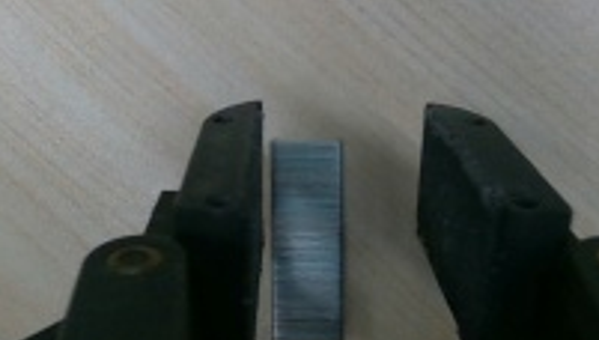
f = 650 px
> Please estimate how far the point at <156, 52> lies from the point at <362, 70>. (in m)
0.039
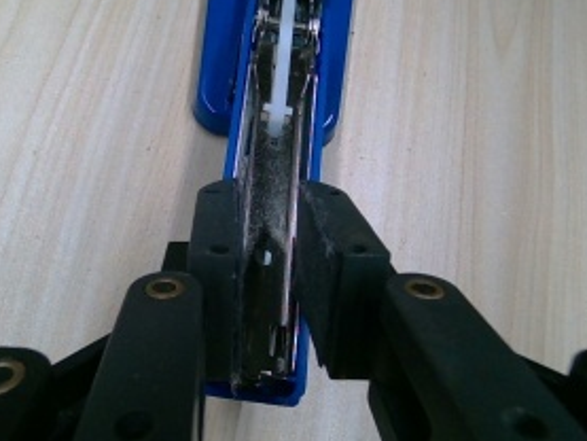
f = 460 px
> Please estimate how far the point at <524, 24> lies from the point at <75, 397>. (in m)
0.222
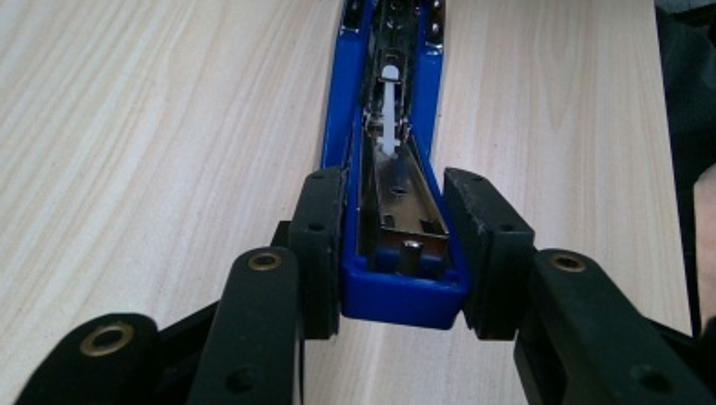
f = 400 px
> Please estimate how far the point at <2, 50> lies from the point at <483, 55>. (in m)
0.247
